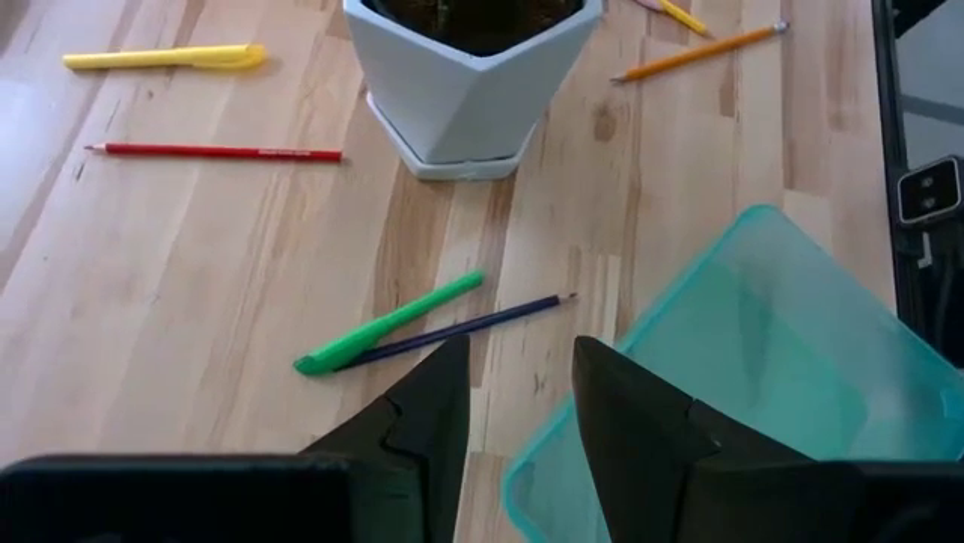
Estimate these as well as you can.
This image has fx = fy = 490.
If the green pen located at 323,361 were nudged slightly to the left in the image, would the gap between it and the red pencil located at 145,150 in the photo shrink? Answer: yes
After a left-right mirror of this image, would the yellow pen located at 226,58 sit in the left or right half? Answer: right
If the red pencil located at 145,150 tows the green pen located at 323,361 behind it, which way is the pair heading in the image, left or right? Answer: left
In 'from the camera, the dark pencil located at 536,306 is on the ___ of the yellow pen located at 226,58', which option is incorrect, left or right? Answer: left
